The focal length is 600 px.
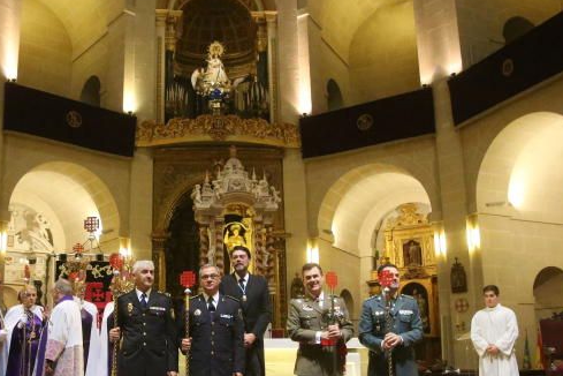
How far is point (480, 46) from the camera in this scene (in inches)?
591

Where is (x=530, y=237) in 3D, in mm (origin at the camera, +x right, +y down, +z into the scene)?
(5458, 1145, 14008)

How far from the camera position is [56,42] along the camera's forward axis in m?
18.4

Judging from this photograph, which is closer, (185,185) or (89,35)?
(185,185)

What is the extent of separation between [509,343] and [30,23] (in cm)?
1572

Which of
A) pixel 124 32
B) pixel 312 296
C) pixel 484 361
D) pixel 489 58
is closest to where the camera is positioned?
pixel 312 296

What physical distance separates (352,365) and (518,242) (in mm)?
7471

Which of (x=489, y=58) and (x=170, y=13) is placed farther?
(x=170, y=13)

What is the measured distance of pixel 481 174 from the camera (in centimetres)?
1345

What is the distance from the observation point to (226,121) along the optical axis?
14823 millimetres

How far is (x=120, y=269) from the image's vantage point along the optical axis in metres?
8.03

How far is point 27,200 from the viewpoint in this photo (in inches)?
650

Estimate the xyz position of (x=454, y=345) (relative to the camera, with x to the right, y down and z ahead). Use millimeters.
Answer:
(3673, 3419, 13157)

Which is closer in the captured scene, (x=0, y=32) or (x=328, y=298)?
(x=328, y=298)

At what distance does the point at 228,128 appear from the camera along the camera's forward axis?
48.5 feet

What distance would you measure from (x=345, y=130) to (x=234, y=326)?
10.7m

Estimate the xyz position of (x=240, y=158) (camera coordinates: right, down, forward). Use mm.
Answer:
(-1081, -700, 15128)

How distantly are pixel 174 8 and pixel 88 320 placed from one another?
1156cm

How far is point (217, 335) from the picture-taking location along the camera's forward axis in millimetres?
4871

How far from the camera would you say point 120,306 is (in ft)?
15.9

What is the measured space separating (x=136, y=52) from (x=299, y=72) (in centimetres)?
430

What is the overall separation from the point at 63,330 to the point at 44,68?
544 inches

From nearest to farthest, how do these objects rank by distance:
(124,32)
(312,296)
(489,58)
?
(312,296)
(489,58)
(124,32)
